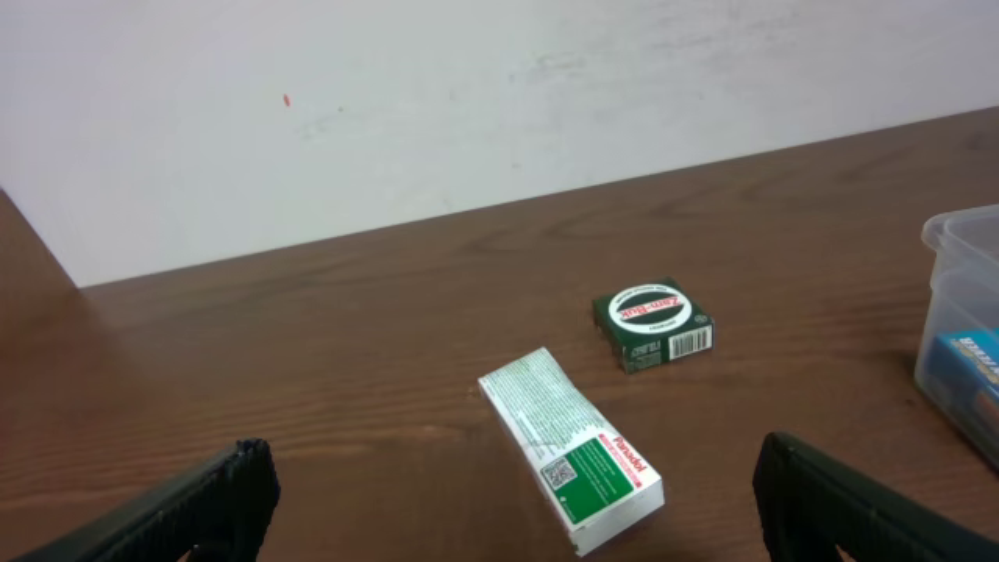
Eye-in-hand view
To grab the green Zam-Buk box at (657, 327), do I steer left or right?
right
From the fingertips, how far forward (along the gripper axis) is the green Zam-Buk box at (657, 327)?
21.7 cm
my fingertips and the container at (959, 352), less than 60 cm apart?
yes
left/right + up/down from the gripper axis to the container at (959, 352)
right by 22.2 cm and down by 6.5 cm
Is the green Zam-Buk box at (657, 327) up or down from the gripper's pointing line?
down
